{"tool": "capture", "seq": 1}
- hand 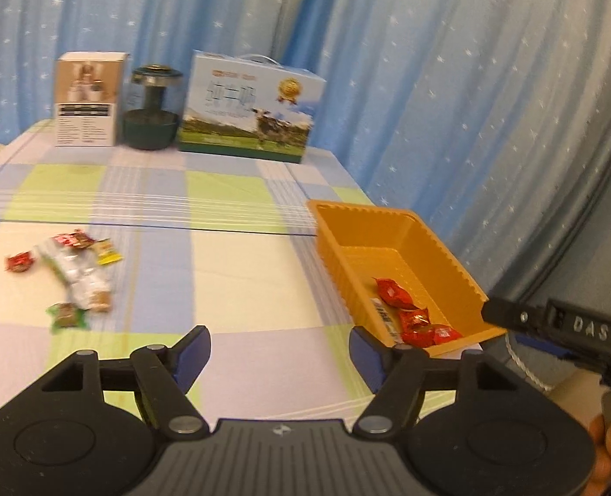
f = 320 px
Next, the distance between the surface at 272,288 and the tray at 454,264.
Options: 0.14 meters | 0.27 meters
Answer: 0.27 meters
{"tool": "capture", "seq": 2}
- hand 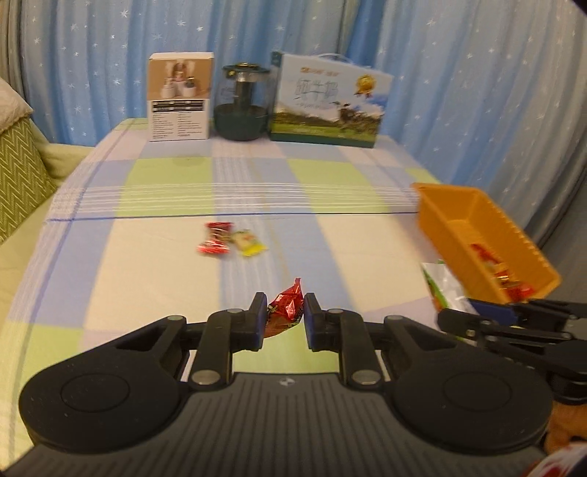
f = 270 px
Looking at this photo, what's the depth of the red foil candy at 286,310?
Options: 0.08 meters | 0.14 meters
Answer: 0.14 meters
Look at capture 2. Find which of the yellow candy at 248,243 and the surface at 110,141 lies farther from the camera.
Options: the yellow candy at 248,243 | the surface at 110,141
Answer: the surface at 110,141
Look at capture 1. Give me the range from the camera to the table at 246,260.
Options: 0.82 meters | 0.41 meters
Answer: 0.41 meters
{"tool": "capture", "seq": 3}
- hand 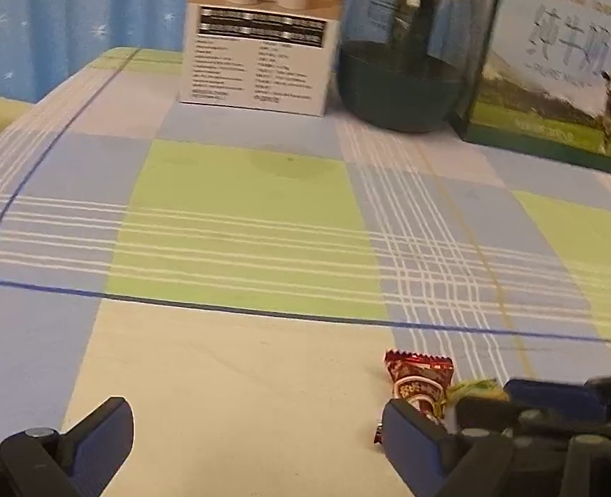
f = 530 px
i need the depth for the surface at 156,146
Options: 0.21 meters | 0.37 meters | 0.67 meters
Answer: 0.37 meters
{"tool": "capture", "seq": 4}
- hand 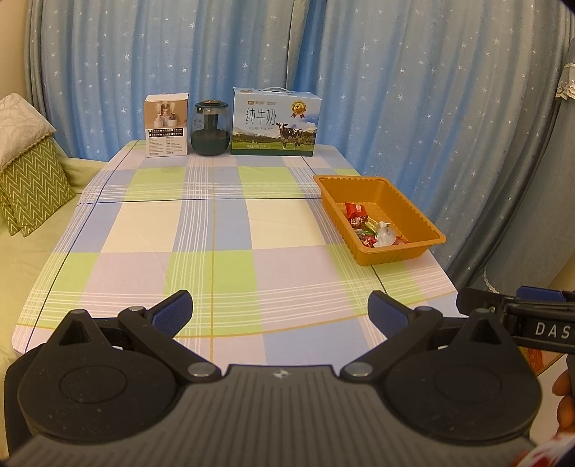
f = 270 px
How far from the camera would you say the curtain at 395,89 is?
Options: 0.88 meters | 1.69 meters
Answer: 0.88 meters
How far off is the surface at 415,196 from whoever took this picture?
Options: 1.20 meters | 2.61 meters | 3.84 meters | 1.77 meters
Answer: 1.20 meters
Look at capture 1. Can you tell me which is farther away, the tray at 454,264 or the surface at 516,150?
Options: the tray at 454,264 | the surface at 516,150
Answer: the surface at 516,150
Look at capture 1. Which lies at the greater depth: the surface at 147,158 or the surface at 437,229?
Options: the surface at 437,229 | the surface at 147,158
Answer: the surface at 437,229
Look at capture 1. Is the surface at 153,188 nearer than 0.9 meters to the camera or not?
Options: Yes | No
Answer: Yes
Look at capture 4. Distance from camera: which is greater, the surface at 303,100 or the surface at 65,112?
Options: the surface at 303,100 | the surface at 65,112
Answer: the surface at 65,112
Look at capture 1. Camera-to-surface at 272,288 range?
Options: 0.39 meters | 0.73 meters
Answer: 0.39 meters
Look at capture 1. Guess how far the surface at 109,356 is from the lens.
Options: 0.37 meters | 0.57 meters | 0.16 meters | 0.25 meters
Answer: 0.25 meters
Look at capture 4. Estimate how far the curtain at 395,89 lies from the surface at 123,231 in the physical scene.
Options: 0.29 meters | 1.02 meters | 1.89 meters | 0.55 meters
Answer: 1.02 meters
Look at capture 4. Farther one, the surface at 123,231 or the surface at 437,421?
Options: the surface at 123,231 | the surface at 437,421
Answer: the surface at 123,231
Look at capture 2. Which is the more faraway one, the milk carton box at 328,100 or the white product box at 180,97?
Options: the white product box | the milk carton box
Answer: the milk carton box
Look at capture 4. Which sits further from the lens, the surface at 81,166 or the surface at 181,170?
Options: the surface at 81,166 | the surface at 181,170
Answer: the surface at 81,166
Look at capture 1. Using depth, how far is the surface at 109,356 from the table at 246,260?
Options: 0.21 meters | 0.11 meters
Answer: 0.21 meters
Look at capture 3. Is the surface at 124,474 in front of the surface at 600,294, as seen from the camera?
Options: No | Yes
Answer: Yes
